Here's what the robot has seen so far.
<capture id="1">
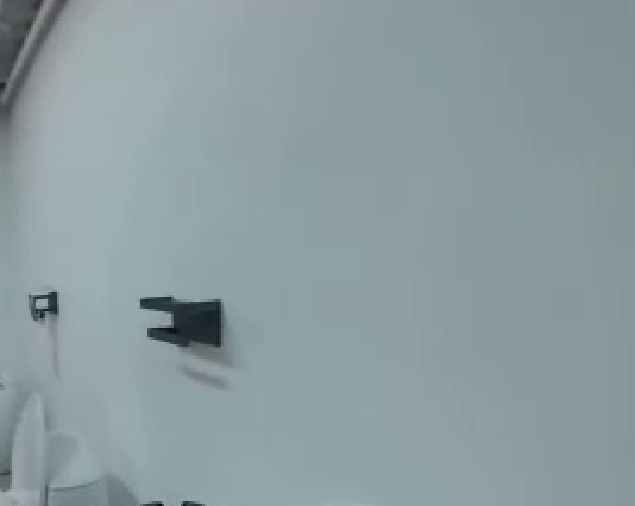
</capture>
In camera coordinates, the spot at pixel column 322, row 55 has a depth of 584 mm.
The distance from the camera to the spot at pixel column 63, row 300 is 1220 mm.
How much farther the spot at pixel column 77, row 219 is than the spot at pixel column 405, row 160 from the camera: 619 mm.
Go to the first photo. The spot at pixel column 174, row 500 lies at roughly 752 mm from the camera.
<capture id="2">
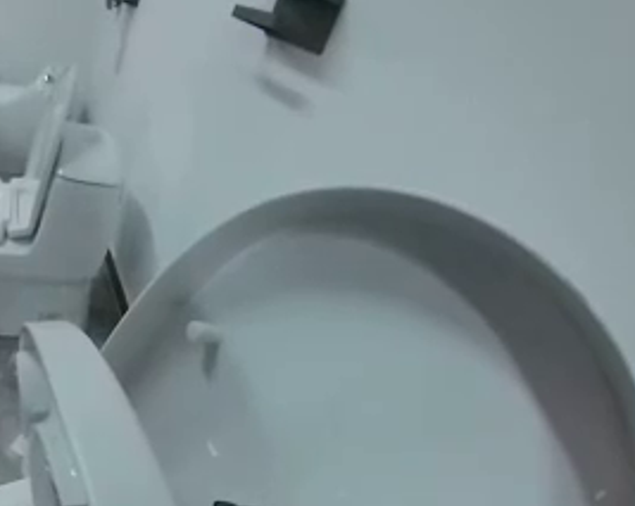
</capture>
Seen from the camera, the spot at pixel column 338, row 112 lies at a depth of 524 mm.
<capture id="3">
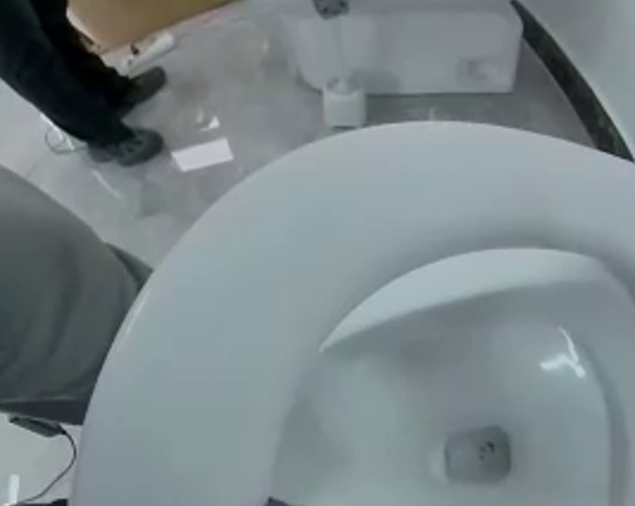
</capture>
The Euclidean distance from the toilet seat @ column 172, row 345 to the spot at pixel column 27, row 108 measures 1899 mm.
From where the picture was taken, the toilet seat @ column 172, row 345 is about 81 mm away.
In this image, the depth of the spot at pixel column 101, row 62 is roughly 984 mm.
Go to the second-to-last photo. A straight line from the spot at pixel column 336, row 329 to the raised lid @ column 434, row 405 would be 63 mm long.
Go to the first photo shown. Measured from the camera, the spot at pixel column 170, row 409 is 774 mm away.
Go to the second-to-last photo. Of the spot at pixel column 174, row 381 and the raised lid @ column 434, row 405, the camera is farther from the spot at pixel column 174, row 381.
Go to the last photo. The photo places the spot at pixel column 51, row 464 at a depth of 559 mm.
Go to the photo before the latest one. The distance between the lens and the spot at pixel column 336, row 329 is 198 mm.
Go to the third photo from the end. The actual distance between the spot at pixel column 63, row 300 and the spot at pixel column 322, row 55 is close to 1323 mm.
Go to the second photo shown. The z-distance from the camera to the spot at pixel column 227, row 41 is 735 mm.
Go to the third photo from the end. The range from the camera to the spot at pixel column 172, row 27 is 807 mm.
